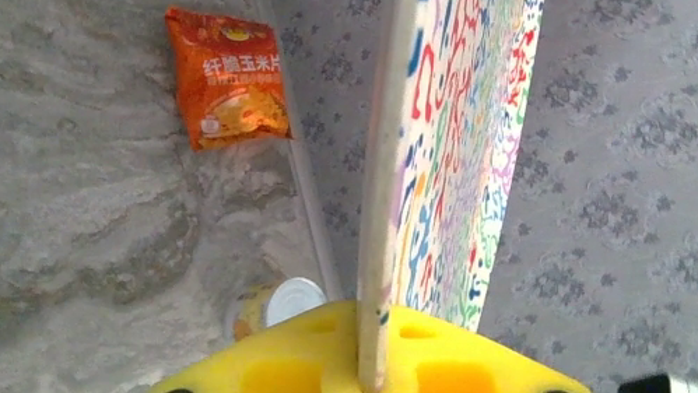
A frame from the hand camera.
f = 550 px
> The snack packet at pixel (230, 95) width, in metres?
0.103
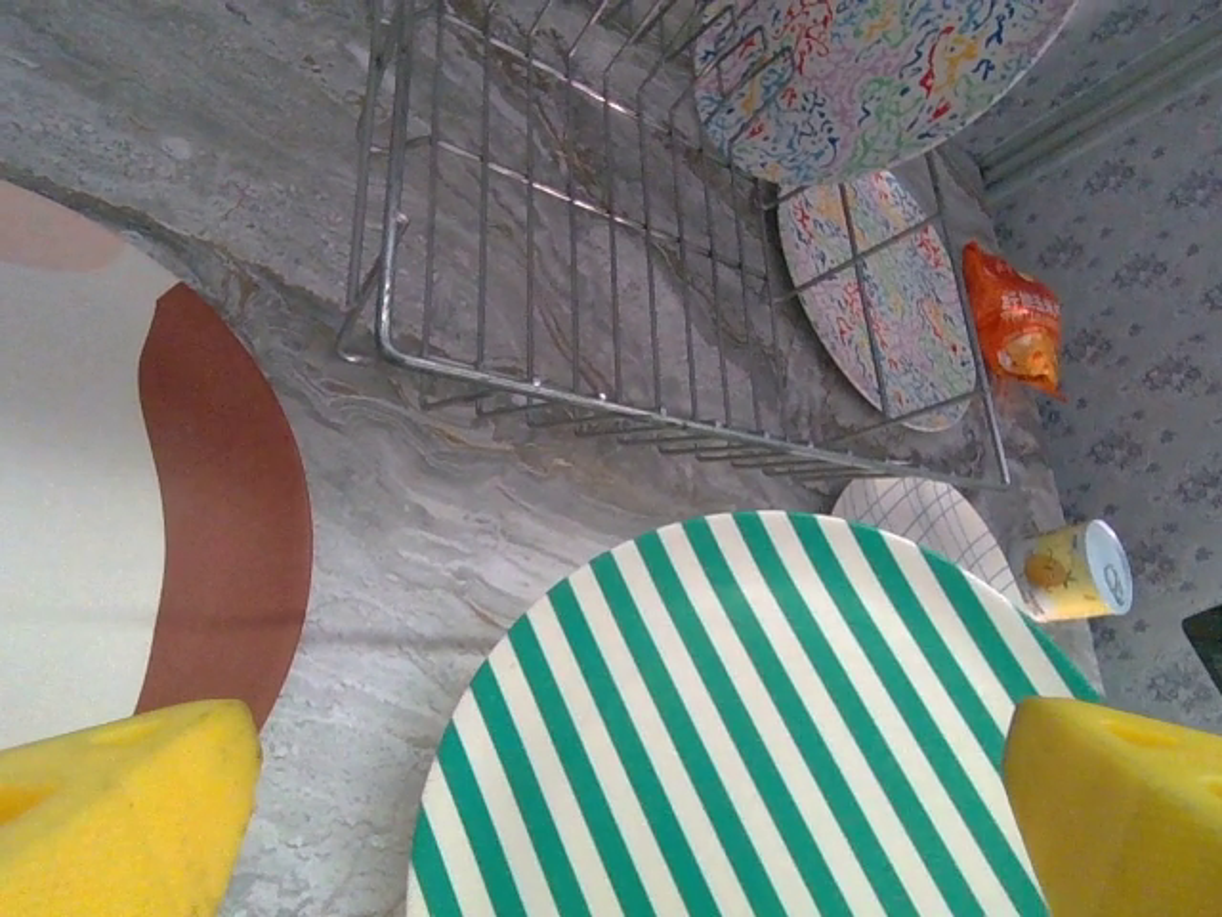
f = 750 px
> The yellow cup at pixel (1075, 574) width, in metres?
0.084
